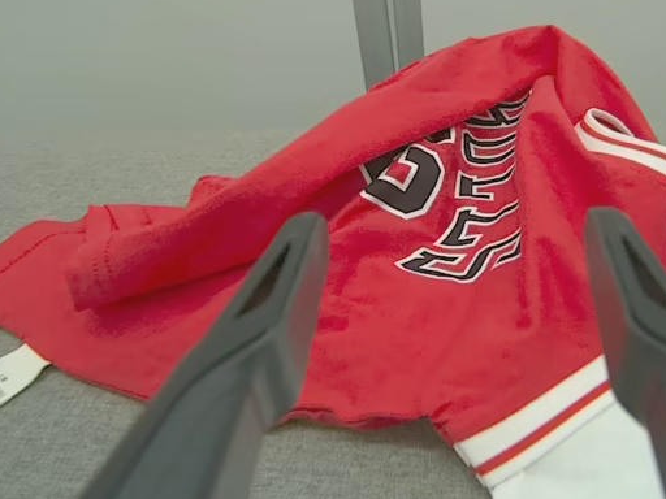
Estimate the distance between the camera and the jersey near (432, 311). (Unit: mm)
272 mm.
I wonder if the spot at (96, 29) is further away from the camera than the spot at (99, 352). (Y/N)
Y.
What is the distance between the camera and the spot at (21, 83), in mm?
871 mm.
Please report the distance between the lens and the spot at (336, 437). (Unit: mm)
247 mm.
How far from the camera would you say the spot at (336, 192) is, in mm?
306 mm.
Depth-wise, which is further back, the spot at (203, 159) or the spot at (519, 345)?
The spot at (203, 159).
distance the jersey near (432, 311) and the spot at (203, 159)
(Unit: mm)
233 mm.
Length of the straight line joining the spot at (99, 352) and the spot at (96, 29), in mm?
616 mm.
